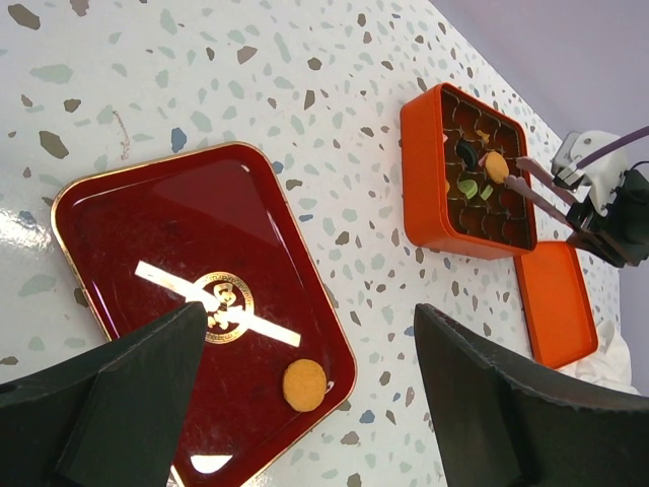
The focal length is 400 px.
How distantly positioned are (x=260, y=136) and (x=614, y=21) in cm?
56.9

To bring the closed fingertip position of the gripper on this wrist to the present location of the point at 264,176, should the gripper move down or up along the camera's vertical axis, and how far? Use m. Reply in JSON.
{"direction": "up", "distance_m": 0.086}

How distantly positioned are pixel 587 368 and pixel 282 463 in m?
0.53

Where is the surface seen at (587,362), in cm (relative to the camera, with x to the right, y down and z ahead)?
(40.7, 18.4, 61.9)

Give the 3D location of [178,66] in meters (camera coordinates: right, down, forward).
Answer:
(-0.127, -0.151, 0.328)

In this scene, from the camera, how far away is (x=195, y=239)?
1.016 ft

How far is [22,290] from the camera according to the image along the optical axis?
0.24 metres

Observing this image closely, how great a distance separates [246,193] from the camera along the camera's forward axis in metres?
0.34

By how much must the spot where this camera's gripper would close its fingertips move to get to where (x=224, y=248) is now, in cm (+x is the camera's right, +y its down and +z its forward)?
(-7.9, -2.3, 17.4)

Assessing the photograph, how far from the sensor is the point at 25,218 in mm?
249

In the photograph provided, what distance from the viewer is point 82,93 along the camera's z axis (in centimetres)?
28.2

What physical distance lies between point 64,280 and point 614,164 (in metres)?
0.48

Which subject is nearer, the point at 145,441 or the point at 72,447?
the point at 72,447

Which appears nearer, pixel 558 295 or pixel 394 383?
pixel 394 383

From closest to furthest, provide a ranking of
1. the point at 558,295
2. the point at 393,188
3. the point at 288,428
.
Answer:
the point at 288,428 → the point at 393,188 → the point at 558,295

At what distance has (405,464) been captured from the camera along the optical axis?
0.39m

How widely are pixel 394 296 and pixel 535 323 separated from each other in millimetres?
273

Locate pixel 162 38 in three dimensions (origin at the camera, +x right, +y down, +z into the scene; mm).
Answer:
(-140, -173, 324)

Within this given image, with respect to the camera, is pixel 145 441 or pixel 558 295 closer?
pixel 145 441

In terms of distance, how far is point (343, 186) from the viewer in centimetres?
41.1

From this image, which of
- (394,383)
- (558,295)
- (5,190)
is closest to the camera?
(5,190)

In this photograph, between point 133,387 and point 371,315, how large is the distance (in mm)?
323

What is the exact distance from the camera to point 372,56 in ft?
1.56

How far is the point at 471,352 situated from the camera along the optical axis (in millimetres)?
93

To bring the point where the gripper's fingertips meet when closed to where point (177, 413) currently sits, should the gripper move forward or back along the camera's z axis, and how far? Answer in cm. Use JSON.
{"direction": "back", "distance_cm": 2.9}

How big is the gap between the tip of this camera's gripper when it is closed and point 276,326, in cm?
19.6

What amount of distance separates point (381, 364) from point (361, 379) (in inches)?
1.17
